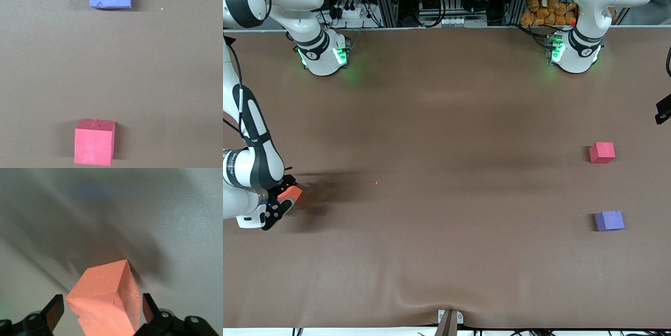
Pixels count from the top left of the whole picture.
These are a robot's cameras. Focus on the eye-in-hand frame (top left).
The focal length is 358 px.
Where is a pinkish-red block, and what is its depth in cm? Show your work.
Position in the image: (94, 143)
Edge pixels: (92, 164), (96, 119)
Span in the image = √((96 - 92)² + (164 - 119)²) = 45 px
Actual span ≈ 7.7 cm
Distance from the camera = focal length · actual span / span in the image = 358 · 7.7 / 45 = 61.3 cm
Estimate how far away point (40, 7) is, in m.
0.592
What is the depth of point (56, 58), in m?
0.607
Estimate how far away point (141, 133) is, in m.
0.626
